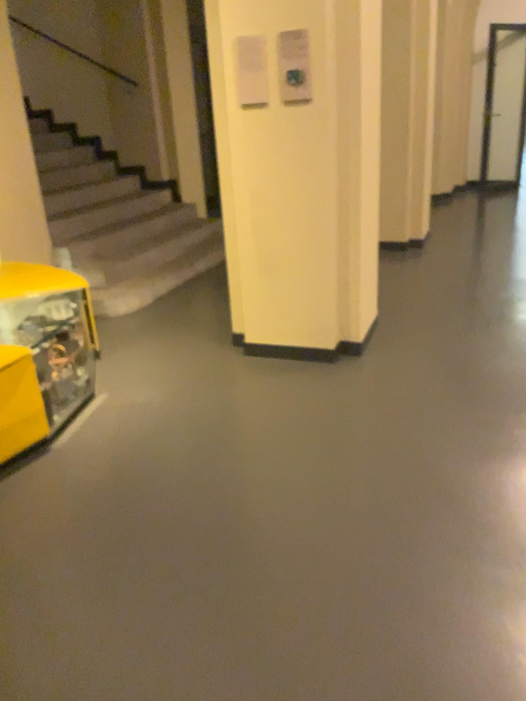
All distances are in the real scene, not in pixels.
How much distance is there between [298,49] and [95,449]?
6.93ft

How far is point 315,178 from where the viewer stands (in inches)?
119

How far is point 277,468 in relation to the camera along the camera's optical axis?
2.47m

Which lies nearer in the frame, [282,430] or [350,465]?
[350,465]

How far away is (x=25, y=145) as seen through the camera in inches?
168

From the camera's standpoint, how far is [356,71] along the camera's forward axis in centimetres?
308

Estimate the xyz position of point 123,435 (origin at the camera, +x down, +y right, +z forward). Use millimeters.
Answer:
(437, -654, 2791)

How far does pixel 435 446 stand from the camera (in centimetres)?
254

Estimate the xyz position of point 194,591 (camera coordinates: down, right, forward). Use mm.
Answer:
(780, -211, 1854)

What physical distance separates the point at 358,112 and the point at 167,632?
2625 millimetres

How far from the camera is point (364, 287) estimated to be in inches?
134

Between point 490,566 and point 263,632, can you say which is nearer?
point 263,632

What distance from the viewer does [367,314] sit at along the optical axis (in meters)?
3.45

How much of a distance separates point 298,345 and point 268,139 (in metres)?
1.14

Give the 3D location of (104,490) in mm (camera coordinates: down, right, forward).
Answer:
(596, -637, 2389)

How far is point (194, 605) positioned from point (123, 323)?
273 centimetres

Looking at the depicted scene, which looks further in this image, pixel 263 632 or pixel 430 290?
pixel 430 290

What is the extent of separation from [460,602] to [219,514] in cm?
88

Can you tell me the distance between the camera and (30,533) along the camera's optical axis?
216 cm

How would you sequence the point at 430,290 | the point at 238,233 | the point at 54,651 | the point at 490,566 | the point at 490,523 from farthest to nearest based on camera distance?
1. the point at 430,290
2. the point at 238,233
3. the point at 490,523
4. the point at 490,566
5. the point at 54,651

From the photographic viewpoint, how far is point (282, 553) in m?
1.99

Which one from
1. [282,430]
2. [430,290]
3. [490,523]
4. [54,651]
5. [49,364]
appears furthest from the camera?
[430,290]

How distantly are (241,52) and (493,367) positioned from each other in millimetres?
2123
